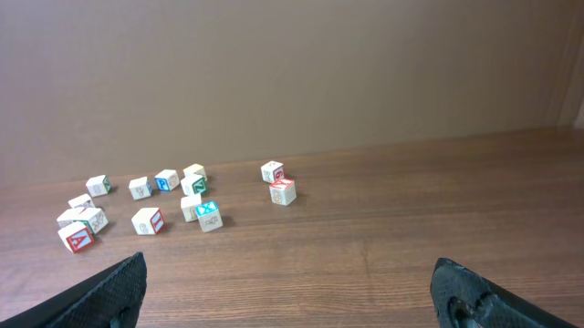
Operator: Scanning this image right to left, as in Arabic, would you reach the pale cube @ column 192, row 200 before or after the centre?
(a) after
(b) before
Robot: (a)
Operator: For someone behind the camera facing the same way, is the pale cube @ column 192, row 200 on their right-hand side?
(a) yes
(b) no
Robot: (b)
